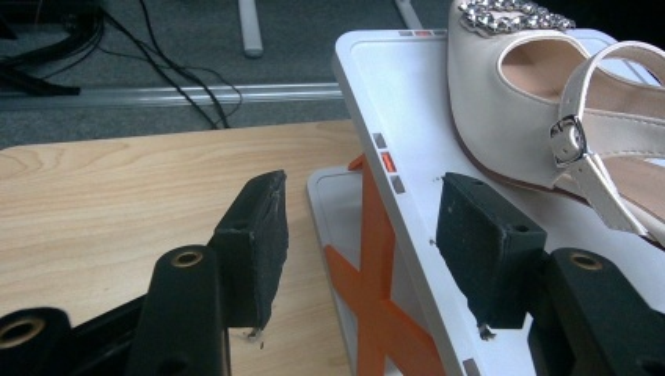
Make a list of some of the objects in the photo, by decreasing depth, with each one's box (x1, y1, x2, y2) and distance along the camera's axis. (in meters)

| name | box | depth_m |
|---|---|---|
| black cable | [0, 13, 104, 96] | 1.242 |
| white and orange rack | [307, 30, 665, 376] | 0.181 |
| white shoe | [447, 0, 665, 249] | 0.143 |

